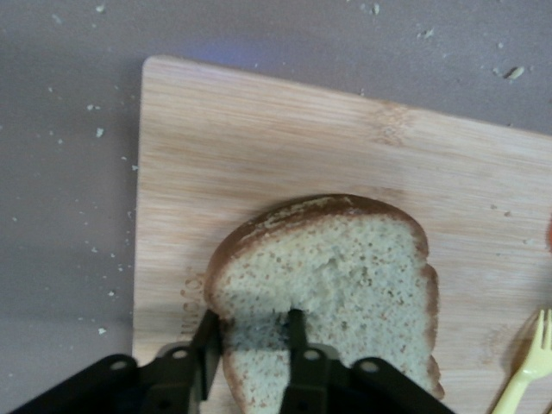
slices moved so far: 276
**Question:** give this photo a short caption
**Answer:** gripper reaching for sliced bread

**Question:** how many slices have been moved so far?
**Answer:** 276 slices have been moved so far.

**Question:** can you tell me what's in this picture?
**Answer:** a black gripper is over a slice of bread on a wooden cutting board, with part of a yellow fork at the right and crumbs scattered on the grey surface around it.

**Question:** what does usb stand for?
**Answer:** universal serial bus

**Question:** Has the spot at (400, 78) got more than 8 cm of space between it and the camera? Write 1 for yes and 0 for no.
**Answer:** 1

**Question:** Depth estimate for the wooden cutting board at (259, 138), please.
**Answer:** 13.4 cm.

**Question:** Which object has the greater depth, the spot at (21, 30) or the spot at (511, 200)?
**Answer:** The spot at (511, 200).

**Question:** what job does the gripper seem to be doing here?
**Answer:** it looks like it's picking up or placing a slice of bread.

